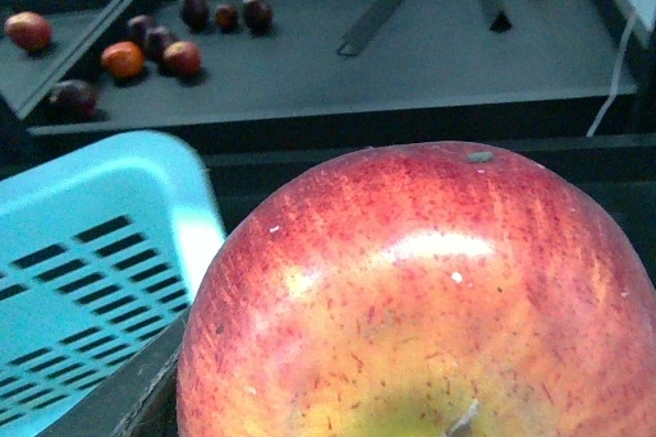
[INFO] closest to end effector among the red apple at x=434, y=335 and the mint basket at x=82, y=260: red apple
